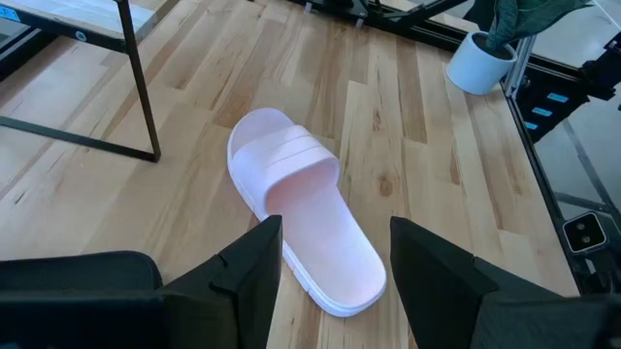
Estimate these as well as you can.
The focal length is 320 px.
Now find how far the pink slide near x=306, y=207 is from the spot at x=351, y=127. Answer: 16.8 cm
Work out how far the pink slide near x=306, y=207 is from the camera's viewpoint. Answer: 34.4 cm
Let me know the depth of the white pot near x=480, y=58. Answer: 55.1 cm
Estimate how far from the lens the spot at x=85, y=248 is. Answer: 27.7 cm
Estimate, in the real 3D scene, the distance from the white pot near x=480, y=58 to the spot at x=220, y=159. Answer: 48.2 cm
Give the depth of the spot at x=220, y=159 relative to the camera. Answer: 36.9 cm
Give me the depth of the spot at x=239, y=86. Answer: 45.2 cm
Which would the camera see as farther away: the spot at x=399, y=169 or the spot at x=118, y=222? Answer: The spot at x=399, y=169
